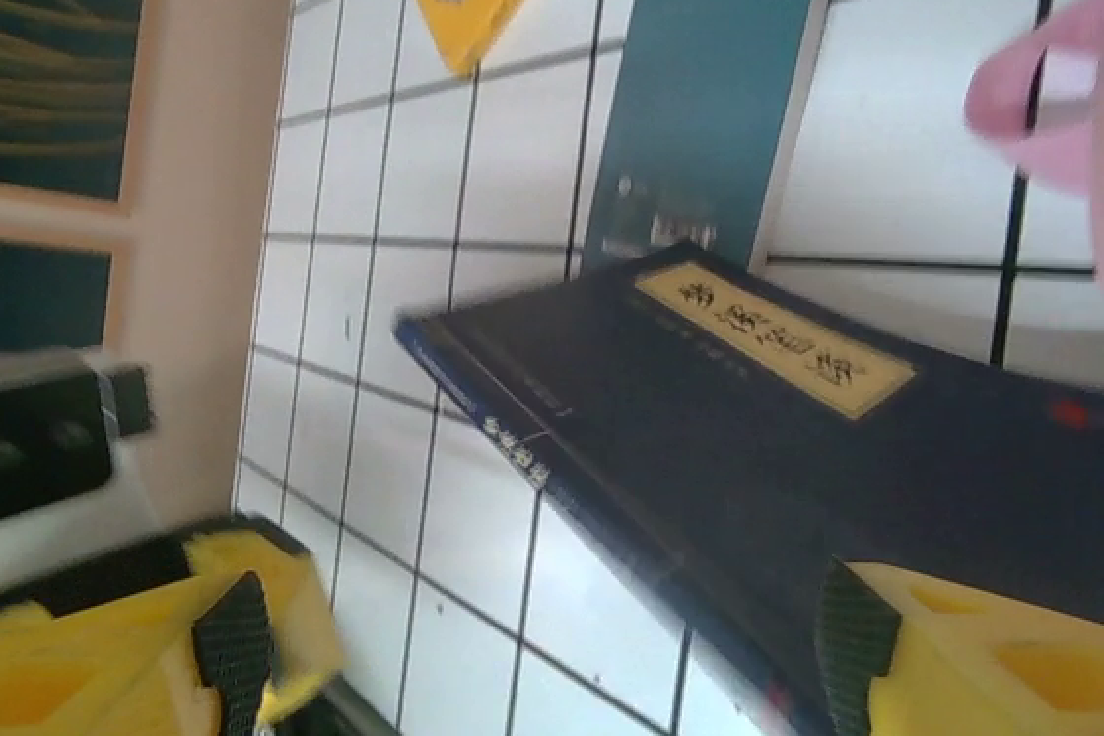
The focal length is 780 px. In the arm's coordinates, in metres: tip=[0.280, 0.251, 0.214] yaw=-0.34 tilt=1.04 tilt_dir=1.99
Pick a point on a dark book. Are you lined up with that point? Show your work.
Dark book: pixel (742, 413)
Going straight down, the gripper lands at: (952, 547)
Gap right in the picture ≈ -0.048 m
Gap up in the picture ≈ 0.033 m
Picture right, in the arm's axes = (cos(yaw), sin(yaw)) = (cos(-0.34), sin(-0.34)) = (0.943, -0.333)
Picture up, in the arm's axes = (-sin(yaw), cos(yaw)) = (0.333, 0.943)
Move = gap right * picture right + gap up * picture up = -0.048 * (0.943, -0.333) + 0.033 * (0.333, 0.943) = (-0.034, 0.047) m
Target = tip + move = (0.280, 0.251) + (-0.034, 0.047) = (0.246, 0.298) m
Distance to move = sqrt((-0.034)^2 + 0.047^2) = 0.058 m
Lined up (within 0.02 m)? 0.058 >= 0.02, so no
